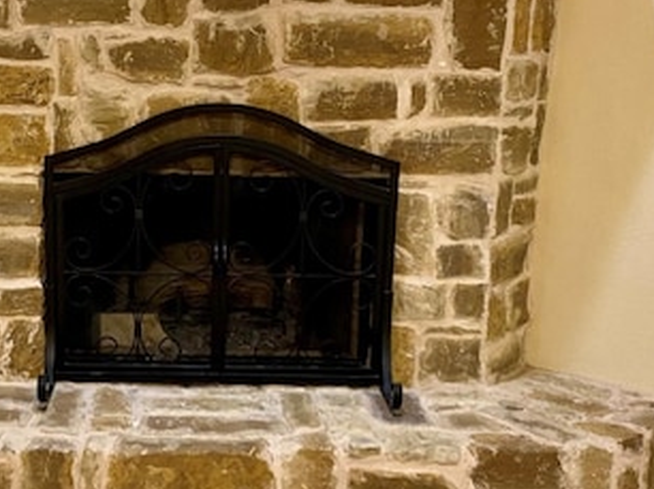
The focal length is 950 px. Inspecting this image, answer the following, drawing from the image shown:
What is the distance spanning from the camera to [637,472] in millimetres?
2335

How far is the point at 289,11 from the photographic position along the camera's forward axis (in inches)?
93.2

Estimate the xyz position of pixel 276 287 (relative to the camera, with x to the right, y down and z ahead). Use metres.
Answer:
(-0.14, 0.12, 2.64)

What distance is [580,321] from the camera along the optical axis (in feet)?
8.85

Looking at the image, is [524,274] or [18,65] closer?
[18,65]

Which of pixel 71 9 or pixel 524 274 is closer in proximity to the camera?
pixel 71 9

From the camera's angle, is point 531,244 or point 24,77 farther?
point 531,244

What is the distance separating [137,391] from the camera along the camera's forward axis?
2.41 meters

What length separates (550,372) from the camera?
274 centimetres

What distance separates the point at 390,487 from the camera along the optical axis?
2.19m

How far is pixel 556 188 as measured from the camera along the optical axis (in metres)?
2.69

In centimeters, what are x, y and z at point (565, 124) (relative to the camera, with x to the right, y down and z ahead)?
(63, -32, 265)

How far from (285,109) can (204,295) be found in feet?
1.87

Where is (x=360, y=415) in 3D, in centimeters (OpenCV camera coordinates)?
(8, 42, 235)

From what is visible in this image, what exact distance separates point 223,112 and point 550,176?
3.06 feet

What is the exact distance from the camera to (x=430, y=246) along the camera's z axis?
2.51 metres

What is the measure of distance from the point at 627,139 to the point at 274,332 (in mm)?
1052

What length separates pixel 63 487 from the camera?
82.2 inches

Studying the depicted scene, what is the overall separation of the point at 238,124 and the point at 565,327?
3.50 feet

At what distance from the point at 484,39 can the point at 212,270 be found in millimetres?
897

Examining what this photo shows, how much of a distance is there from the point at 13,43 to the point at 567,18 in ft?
4.76
